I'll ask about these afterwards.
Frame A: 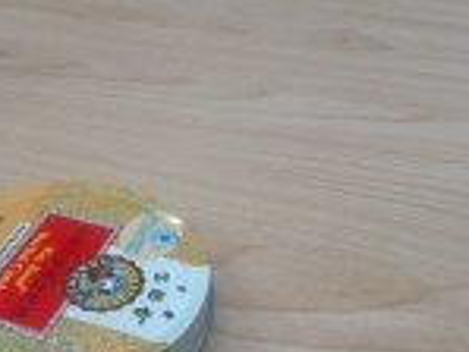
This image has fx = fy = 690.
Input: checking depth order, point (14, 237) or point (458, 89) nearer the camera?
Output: point (14, 237)
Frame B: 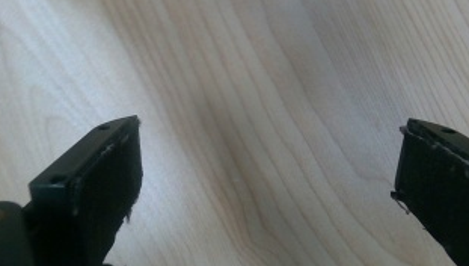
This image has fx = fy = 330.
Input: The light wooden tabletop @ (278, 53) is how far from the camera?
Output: 15.7 cm
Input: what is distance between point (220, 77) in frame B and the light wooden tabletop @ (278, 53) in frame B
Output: 3.0 cm
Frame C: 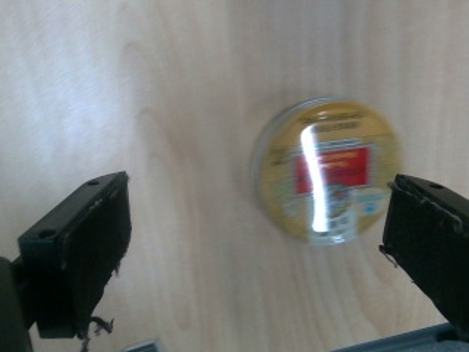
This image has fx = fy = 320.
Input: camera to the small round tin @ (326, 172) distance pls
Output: 14.7 cm
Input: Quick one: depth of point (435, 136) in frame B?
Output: 8.2 cm
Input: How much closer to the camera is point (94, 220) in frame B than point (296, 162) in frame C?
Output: 7.2 cm
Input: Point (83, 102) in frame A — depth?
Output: 26.6 cm
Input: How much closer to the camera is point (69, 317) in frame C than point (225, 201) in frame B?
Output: 9.7 cm
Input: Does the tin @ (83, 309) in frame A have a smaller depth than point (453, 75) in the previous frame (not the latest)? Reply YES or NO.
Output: YES
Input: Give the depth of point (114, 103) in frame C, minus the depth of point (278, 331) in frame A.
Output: -3.0 cm
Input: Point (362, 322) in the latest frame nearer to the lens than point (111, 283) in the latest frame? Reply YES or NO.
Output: NO
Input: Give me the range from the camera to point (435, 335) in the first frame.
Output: 17.7 cm
